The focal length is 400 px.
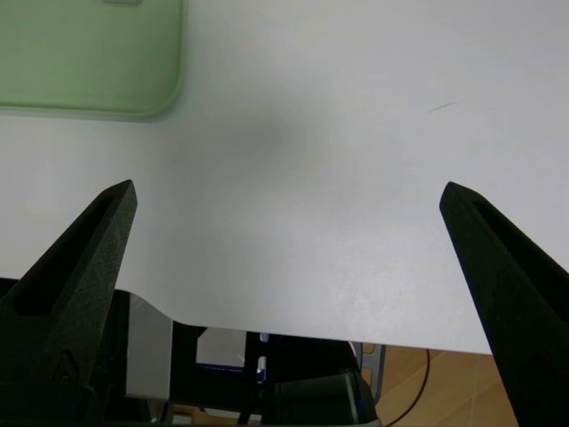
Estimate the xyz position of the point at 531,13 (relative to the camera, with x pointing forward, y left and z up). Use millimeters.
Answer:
(305, -180, 146)

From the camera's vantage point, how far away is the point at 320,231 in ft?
1.049

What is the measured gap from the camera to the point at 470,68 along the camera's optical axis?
308 millimetres

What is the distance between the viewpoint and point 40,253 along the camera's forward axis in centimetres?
32.4

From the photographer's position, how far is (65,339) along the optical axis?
0.237 ft

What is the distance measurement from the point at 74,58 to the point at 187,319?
0.233 meters

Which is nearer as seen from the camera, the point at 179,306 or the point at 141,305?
the point at 179,306

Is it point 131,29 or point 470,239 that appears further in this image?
point 131,29

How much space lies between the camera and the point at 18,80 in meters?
0.311

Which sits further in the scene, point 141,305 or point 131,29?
point 141,305

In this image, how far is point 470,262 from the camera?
4.14 inches

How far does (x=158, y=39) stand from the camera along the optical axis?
308 millimetres

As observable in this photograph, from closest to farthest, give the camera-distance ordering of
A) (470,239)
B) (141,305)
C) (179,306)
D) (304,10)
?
(470,239), (304,10), (179,306), (141,305)

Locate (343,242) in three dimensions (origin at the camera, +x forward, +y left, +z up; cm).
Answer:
(32.0, -4.5, -2.3)

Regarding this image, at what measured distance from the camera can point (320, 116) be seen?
312 millimetres

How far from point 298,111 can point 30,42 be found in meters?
0.226

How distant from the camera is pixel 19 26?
0.307m

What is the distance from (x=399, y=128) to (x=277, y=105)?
9.5 centimetres

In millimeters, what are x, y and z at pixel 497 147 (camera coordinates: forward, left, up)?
(313, -159, 50)

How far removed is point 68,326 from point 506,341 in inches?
3.53

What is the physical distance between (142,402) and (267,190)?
31.2 cm

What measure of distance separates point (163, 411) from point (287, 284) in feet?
0.893

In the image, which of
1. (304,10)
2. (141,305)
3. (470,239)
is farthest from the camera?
(141,305)
